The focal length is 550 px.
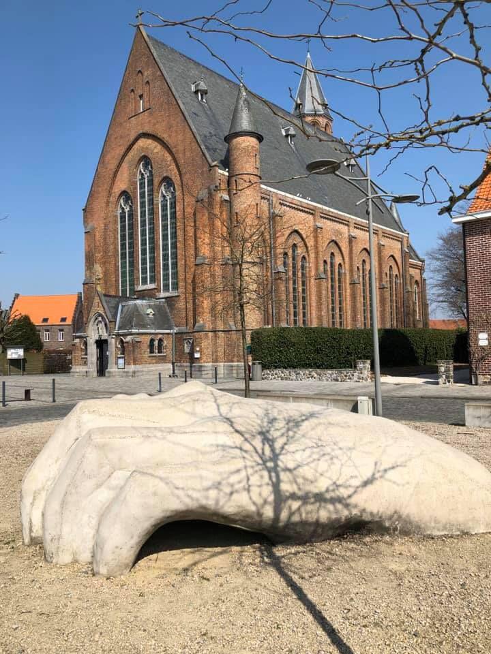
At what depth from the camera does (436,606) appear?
142 inches

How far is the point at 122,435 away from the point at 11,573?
134cm

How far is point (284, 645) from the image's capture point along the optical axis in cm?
315

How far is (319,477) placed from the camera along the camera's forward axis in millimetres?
4590

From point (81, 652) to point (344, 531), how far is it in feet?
8.14

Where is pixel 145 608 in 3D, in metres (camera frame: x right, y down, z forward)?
(-0.66, 1.87, 3.67)

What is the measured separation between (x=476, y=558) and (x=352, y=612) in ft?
4.80

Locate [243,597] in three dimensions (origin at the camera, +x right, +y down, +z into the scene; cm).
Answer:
(-1, 187, 382)

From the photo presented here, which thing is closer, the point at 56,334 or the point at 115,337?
the point at 115,337

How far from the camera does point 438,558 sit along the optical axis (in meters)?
4.40

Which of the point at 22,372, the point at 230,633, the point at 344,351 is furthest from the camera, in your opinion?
the point at 22,372

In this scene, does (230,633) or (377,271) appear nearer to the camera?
(230,633)

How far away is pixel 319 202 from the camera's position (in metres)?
39.2

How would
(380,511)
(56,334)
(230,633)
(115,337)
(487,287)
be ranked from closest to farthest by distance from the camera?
(230,633) < (380,511) < (487,287) < (115,337) < (56,334)

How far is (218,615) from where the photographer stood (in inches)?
140

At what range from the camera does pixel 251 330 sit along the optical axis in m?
29.5

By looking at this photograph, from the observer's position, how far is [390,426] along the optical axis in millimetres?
5578

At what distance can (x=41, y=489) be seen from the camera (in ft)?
16.7

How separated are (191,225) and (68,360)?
20.9 m

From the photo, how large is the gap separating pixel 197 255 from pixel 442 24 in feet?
96.5

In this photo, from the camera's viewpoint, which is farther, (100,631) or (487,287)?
(487,287)

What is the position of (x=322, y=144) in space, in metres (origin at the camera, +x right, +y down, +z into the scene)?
(6.51, -15.39, 46.47)

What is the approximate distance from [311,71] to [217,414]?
383 centimetres
